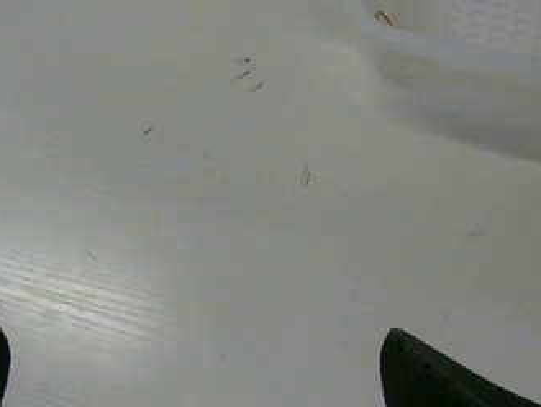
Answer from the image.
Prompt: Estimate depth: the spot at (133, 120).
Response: About 467 millimeters

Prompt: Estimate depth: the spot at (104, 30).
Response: About 488 millimeters

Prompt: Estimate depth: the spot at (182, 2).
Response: About 495 millimeters

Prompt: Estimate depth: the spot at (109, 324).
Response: About 426 millimeters

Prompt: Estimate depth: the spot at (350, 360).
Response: About 422 millimeters

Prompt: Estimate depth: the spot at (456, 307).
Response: About 433 millimeters

